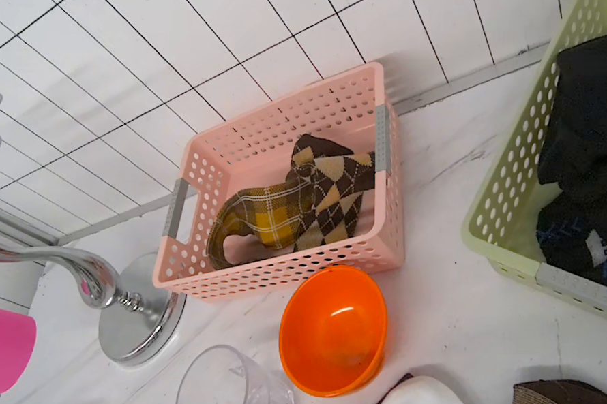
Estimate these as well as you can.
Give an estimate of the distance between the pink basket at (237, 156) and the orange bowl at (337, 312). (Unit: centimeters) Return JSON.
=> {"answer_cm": 29.1}
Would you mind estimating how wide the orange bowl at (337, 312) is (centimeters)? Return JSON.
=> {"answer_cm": 10.0}
